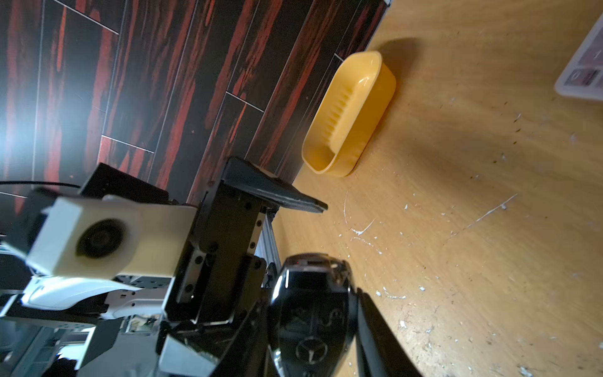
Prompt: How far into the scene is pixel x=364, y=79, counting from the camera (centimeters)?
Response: 47 cm

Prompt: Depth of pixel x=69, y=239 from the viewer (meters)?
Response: 0.09 m

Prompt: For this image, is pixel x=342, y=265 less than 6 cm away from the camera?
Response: No

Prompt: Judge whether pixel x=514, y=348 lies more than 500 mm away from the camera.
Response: No

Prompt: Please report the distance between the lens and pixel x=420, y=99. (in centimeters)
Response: 36 cm

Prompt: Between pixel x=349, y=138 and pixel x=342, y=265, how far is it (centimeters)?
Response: 35 cm

